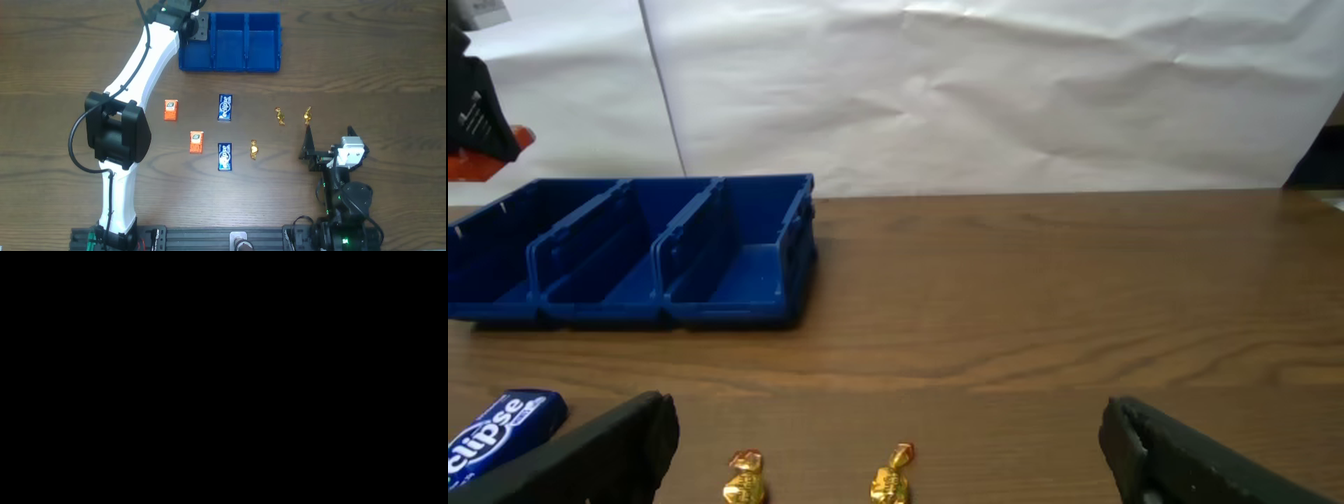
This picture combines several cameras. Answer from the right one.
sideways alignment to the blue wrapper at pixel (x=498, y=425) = 24.1 centimeters to the left.
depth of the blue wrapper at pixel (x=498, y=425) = 27.4 centimeters.
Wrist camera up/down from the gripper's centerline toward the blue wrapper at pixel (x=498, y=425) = Down.
